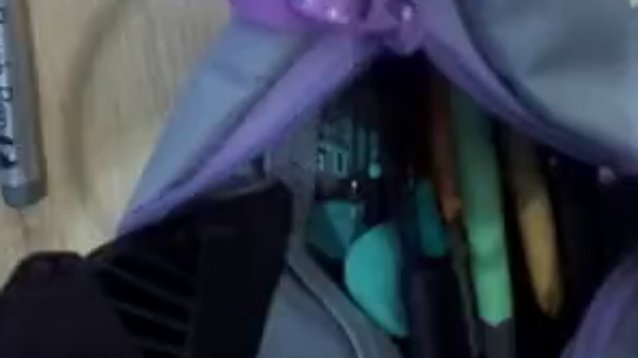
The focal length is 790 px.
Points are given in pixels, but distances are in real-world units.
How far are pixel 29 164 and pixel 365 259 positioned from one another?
108mm

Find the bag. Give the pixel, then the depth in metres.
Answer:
(475, 3), 0.170 metres

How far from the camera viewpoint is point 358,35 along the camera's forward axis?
170 mm

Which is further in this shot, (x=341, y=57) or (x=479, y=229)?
(x=479, y=229)

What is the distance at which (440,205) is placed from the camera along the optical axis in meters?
0.217

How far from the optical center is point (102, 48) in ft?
0.815

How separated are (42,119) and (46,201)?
2.8 centimetres

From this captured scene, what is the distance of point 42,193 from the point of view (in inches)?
10.51

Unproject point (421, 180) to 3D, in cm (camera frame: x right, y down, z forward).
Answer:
(2.9, 0.0, 22.0)

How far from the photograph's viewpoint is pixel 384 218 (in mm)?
226

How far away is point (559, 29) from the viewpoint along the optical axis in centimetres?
17.2

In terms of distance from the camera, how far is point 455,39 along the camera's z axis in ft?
0.559

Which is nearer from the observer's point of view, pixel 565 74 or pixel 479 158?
pixel 565 74

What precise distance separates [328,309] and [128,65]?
0.311 ft

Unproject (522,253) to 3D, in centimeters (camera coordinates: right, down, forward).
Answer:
(5.7, 2.1, 21.7)

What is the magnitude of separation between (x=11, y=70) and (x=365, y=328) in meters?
0.127

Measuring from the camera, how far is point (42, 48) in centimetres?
25.1
